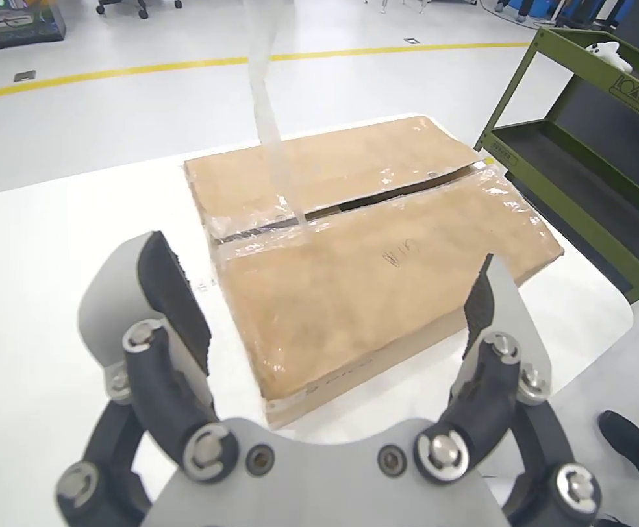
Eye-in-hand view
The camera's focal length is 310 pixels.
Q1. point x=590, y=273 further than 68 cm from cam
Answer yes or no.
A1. no

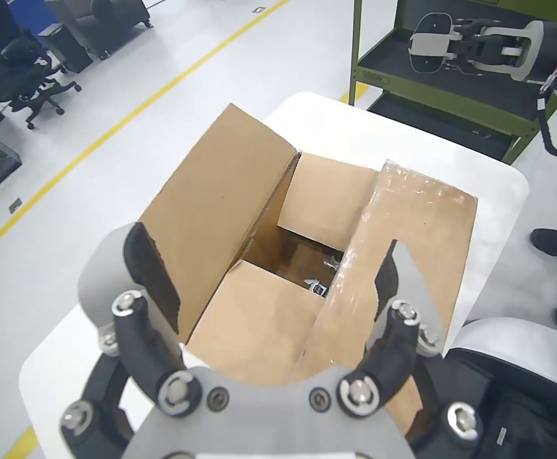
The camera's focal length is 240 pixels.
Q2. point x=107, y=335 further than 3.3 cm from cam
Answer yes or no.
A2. yes

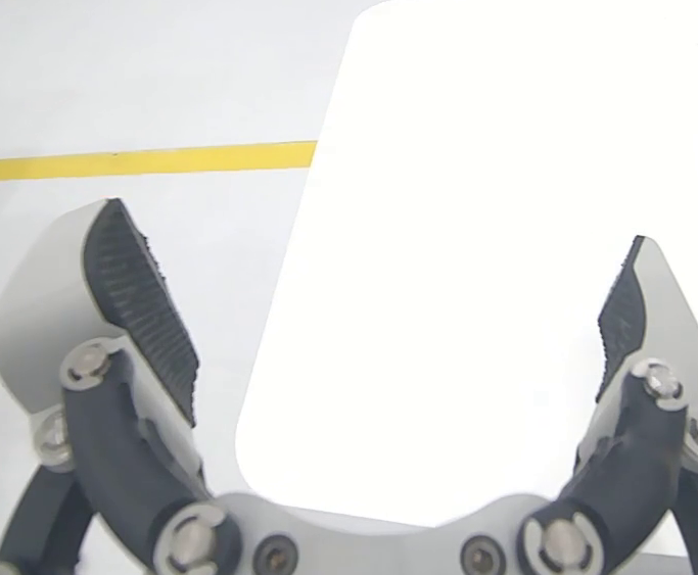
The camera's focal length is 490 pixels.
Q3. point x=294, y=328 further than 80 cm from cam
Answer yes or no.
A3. no

